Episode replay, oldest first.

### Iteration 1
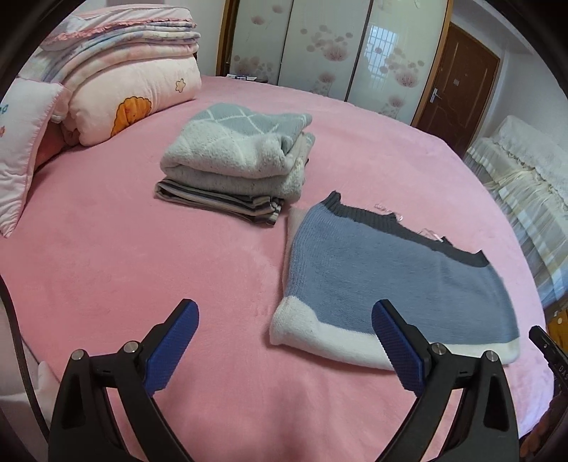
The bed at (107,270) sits 210 mm from the camera.
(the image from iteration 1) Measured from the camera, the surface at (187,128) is 295 mm away.
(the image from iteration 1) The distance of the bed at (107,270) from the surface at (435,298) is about 437 mm.

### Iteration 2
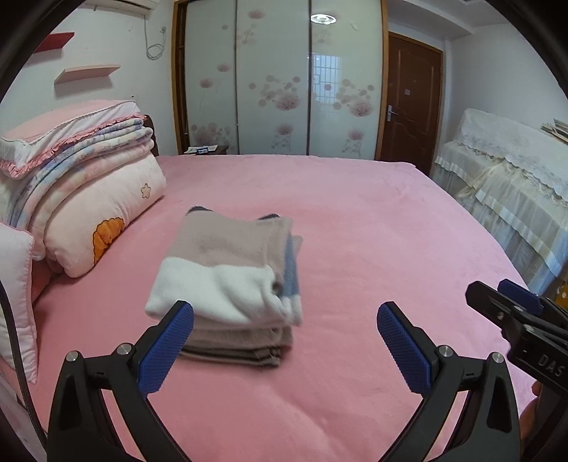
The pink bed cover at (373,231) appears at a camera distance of 658 mm.
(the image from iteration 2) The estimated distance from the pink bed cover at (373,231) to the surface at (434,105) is 2832 mm.
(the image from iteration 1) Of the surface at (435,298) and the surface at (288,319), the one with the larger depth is the surface at (435,298).
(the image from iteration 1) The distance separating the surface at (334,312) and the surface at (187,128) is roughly 338 mm.
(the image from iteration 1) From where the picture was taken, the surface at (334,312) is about 216 mm away.
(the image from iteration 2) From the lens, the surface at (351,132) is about 1871 mm away.
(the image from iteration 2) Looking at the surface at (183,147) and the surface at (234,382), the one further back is the surface at (183,147).
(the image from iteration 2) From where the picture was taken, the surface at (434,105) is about 1973 mm away.
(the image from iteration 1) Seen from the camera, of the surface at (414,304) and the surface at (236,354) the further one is the surface at (414,304).
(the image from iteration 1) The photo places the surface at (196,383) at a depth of 159 mm.
